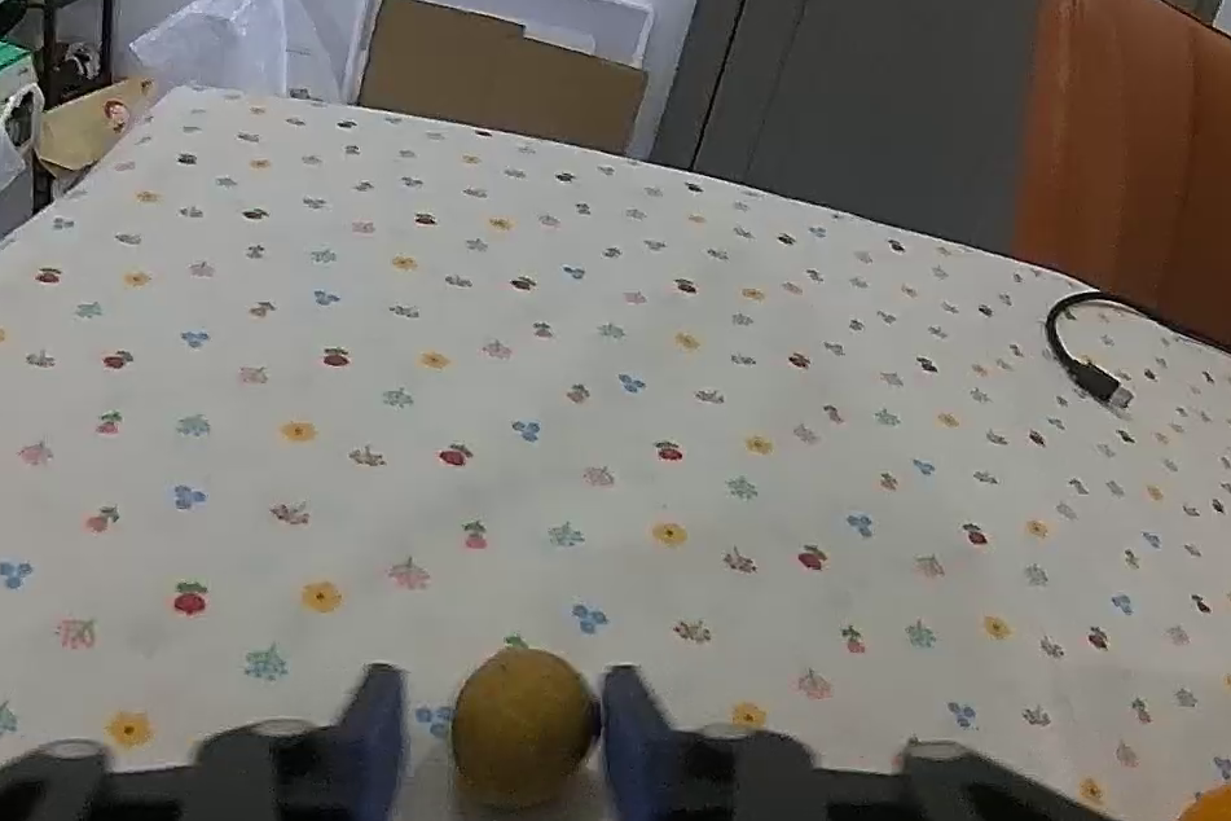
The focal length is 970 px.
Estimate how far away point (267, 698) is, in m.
0.168
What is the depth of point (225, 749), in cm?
9.6
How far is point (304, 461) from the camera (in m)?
0.216
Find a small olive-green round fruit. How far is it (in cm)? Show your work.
Pixel: (521, 715)
Opposite edges: (482, 803), (555, 657)
Span in the image = sqrt((555 - 482)^2 + (803 - 657)^2) = 163 px
Physical span ≈ 2.8 cm
Distance = focal length * physical span / span in the image = 970 * 2.8 / 163 = 16.7 cm
